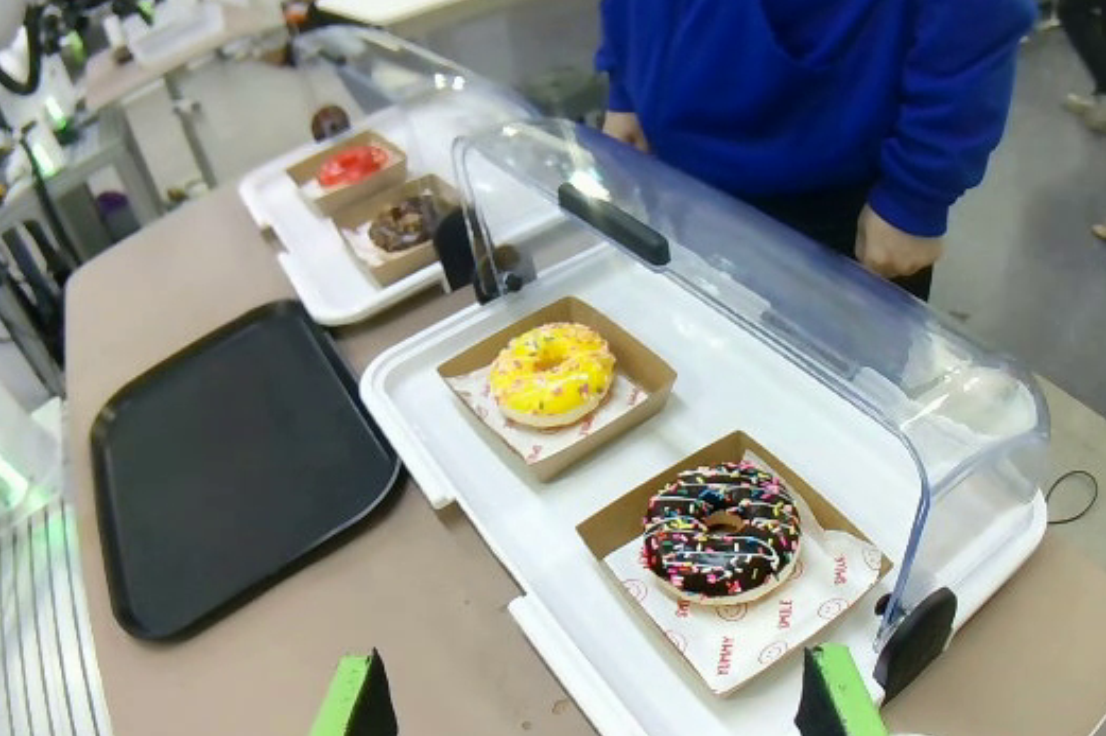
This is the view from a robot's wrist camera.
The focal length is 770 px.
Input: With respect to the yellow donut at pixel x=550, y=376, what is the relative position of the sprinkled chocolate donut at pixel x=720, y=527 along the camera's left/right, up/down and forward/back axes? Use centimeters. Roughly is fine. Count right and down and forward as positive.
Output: (11, 9, -11)
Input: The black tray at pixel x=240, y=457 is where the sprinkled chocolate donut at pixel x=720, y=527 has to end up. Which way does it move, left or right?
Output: left
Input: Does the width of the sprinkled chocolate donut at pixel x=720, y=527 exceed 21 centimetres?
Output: no
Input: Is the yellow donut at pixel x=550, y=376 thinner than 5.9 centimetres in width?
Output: no
